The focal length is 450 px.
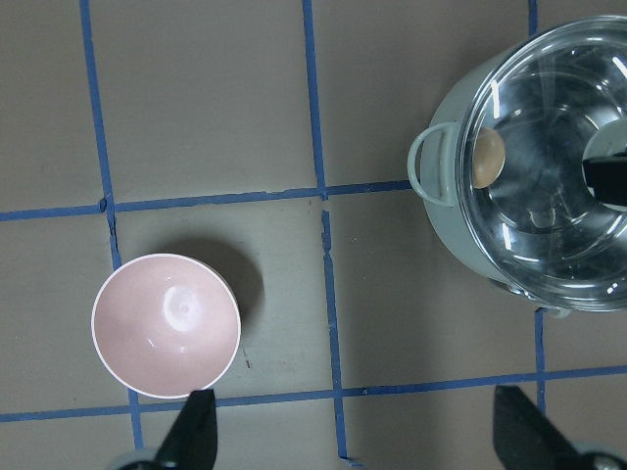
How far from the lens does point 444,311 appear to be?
20.77 inches

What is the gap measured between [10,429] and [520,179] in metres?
0.650

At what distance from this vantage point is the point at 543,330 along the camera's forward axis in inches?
20.94

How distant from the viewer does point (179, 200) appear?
0.511m

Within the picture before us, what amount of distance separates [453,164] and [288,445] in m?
0.380

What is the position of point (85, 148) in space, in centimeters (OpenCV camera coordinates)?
(-25.5, -9.8, 50.3)

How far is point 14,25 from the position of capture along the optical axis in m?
0.488

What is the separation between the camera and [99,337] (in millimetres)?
460

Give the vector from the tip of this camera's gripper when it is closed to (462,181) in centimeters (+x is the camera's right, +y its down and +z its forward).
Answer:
(10.9, -10.3, 21.7)

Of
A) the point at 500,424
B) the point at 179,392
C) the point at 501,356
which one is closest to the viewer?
the point at 500,424

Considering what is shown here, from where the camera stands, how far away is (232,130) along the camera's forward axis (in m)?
0.503

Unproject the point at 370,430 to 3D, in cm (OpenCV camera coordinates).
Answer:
(6.5, 23.1, 54.3)

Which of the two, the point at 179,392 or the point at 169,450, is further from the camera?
the point at 179,392

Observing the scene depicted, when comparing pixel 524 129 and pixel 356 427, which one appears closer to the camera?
pixel 524 129

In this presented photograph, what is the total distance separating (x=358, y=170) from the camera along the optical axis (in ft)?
1.670

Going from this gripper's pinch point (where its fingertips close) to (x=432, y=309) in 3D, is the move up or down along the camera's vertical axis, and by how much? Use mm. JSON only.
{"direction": "down", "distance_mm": 27}

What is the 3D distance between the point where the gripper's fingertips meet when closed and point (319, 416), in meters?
0.411

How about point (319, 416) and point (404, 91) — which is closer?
point (404, 91)

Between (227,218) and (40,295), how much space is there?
23.3 cm

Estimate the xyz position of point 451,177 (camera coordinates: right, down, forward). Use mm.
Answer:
(114, -50, 385)

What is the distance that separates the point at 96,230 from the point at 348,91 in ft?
1.057

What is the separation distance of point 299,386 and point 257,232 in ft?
0.618

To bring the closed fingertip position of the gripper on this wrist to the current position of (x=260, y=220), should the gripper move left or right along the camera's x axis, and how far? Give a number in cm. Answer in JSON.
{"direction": "left", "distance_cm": 7.6}

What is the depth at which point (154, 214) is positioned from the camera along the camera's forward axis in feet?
1.681

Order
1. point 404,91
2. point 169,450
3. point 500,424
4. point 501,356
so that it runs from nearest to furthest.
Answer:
point 169,450 → point 500,424 → point 404,91 → point 501,356

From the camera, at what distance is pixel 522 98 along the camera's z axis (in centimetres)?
46.0

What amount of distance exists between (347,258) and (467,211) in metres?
0.173
